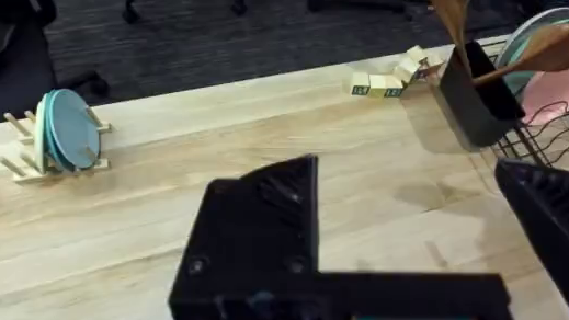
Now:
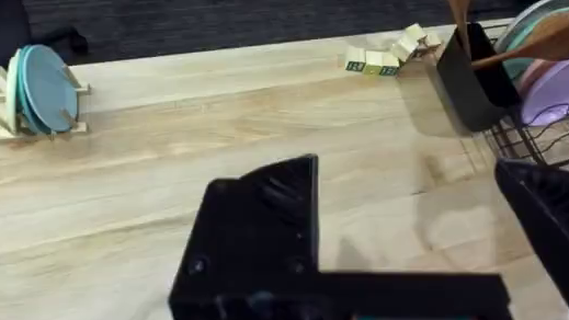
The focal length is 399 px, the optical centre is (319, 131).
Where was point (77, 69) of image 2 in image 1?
[98, 109]
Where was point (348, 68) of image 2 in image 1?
[353, 92]
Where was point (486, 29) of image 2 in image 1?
[485, 46]
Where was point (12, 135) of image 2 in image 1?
[40, 174]
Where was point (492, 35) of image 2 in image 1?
[492, 52]
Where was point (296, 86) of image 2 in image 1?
[304, 112]
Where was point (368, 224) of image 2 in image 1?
[382, 243]
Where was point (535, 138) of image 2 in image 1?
[544, 150]
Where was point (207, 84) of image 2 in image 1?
[220, 116]
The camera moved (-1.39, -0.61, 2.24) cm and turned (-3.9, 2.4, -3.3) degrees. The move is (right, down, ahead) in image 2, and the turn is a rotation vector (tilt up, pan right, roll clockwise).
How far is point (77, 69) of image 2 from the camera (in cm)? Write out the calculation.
In image 1: (98, 109)
Lens distortion: small
Without the rotation = (98, 109) rotated by (3.9, -2.4, 3.3) degrees = (76, 67)
Shift in y = 67 - 69 = -2 px, too small to triangulate
Depth ≈ 62.7 cm
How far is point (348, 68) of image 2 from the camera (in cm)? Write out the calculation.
In image 1: (353, 92)
Lens distortion: small
Without the rotation = (353, 92) rotated by (3.9, -2.4, 3.3) degrees = (339, 66)
Shift in x = 339 - 348 = -9 px, too small to triangulate
Depth ≈ 71.2 cm
